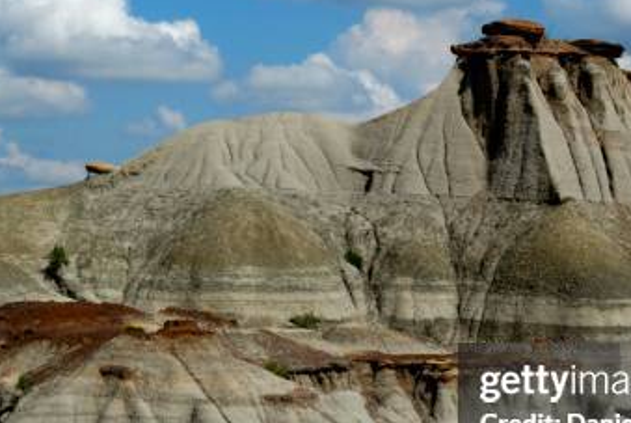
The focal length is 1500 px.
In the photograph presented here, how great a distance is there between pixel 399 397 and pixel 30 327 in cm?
1675

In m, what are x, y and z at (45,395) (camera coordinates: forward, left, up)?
(51.02, 9.16, -6.26)

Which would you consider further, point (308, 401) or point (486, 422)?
point (486, 422)

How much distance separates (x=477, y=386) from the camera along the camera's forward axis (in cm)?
7160

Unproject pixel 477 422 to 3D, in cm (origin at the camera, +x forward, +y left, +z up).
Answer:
(6930, -752, -977)

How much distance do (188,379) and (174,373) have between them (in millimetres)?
551

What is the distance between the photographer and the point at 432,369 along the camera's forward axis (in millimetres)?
69017

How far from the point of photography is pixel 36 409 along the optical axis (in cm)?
5045

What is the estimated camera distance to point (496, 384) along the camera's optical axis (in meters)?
72.6

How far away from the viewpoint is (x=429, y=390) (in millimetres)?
68300

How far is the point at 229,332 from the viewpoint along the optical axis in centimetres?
7115

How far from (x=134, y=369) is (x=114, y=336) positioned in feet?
8.70

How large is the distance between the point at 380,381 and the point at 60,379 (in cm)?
2025

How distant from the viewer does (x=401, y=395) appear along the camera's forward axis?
67.2 metres

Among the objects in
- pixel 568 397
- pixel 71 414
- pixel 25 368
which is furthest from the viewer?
pixel 568 397

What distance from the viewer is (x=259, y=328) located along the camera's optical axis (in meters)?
76.9

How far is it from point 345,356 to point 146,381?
2039 centimetres

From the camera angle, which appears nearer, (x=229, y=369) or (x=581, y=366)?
(x=229, y=369)

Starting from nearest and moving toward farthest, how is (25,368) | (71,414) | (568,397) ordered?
(71,414), (25,368), (568,397)

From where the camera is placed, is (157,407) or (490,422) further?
(490,422)

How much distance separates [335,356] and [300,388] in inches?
592

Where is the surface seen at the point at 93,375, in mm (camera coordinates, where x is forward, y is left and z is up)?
(51442, 7582, -5610)
